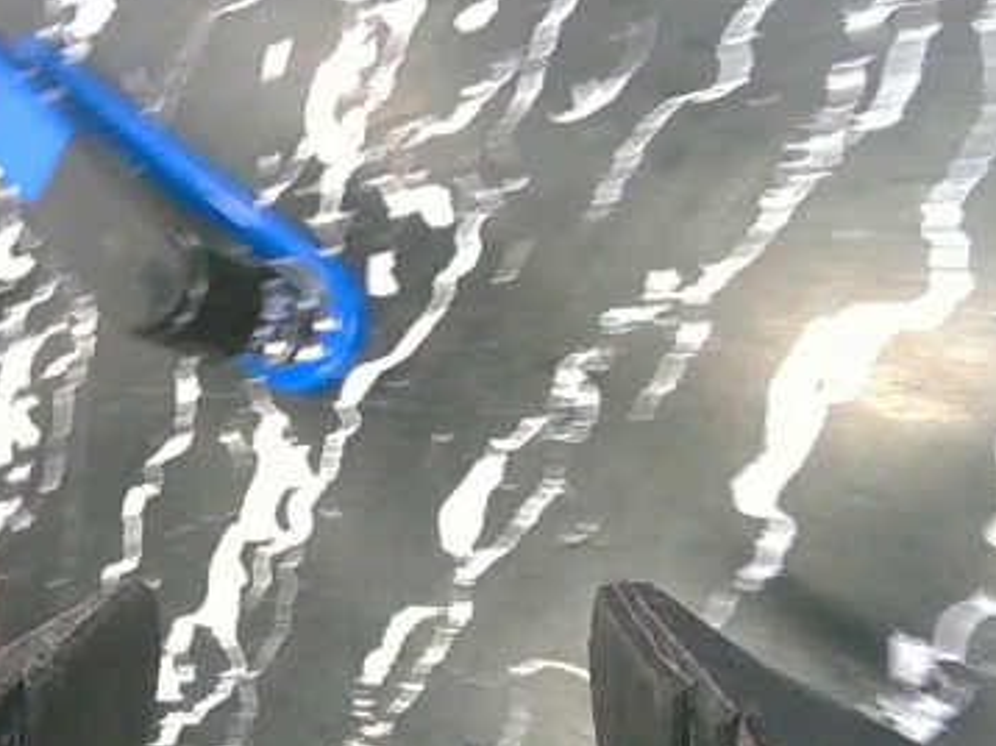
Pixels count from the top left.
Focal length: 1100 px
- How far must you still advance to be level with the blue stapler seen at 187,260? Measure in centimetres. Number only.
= 10.6
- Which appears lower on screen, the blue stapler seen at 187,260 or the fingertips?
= the fingertips
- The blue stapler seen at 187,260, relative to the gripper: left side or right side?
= left
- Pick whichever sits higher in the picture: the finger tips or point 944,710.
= the finger tips
